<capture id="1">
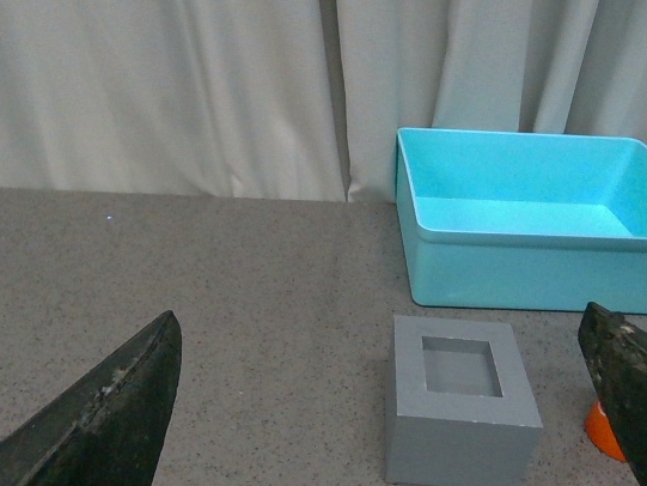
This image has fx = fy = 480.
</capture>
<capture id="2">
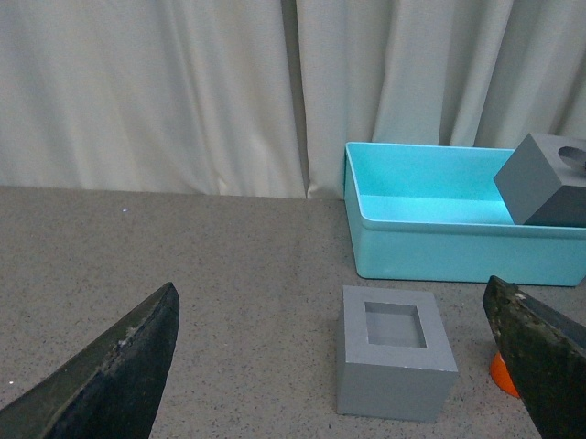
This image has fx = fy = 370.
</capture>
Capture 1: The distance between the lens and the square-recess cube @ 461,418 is 29.5cm.
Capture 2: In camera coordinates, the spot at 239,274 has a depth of 49.1cm.
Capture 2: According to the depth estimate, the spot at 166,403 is 33.9cm from the camera.
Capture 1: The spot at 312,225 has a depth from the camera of 61.6cm.
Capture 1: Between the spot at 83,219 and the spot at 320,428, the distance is 43.0cm.
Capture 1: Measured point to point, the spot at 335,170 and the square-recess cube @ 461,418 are 40.4cm apart.
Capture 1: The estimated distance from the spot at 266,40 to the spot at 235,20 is 4.1cm.
